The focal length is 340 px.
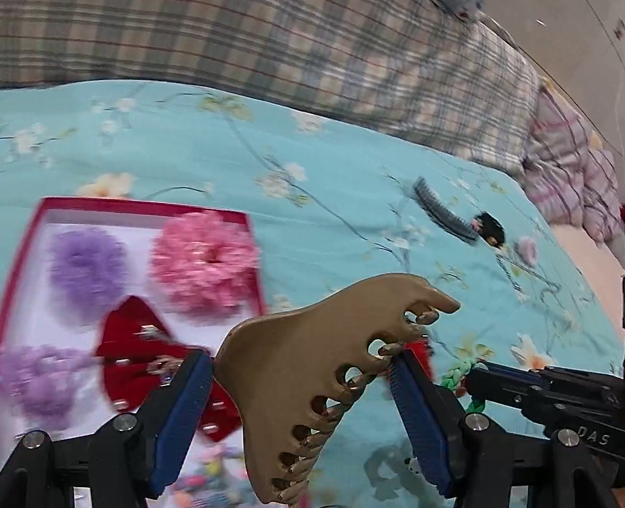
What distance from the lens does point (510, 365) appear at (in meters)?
0.33

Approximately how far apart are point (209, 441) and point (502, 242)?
514mm

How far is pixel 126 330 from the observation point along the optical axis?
213mm

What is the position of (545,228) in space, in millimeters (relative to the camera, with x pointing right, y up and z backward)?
(541, 64, -648)

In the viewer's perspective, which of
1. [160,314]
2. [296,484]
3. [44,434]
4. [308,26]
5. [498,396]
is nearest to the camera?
[44,434]

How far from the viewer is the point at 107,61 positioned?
34.9 centimetres

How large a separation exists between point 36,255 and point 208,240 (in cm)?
16.4

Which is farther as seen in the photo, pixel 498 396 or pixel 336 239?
pixel 336 239

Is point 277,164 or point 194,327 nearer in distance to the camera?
point 194,327

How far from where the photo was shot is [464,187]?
22.95 inches

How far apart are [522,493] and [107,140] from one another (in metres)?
0.58

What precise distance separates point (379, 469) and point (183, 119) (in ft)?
1.43

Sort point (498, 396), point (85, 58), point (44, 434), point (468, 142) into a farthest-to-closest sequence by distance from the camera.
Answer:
point (468, 142) → point (85, 58) → point (498, 396) → point (44, 434)

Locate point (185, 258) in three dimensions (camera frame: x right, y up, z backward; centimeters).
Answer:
(-10.0, -0.3, -25.6)

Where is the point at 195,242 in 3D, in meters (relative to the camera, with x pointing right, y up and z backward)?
(-0.095, 0.010, -0.265)

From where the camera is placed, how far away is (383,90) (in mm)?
555

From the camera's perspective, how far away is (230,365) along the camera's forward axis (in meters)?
0.12

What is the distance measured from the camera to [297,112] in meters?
0.50

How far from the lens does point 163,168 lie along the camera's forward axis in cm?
34.5

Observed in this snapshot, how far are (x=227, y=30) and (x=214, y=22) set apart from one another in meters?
0.02

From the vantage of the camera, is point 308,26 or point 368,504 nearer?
point 368,504

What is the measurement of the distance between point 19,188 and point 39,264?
0.11m

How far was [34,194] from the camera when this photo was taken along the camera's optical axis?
25.7cm
